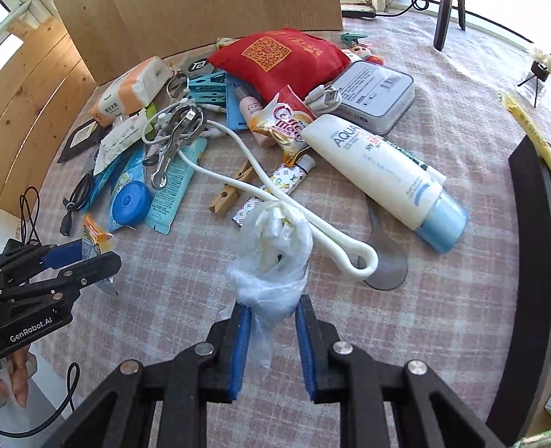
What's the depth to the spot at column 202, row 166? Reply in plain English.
Looks like 9.5 inches.
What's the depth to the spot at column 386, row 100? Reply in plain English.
Looks like 7.0 inches.
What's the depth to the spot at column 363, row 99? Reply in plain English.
Looks like 7.4 inches.
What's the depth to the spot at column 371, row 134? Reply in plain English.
Looks like 7.0 inches.
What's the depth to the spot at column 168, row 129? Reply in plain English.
Looks like 8.5 inches.
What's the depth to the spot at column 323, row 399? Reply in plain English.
Looks like 2.4 inches.
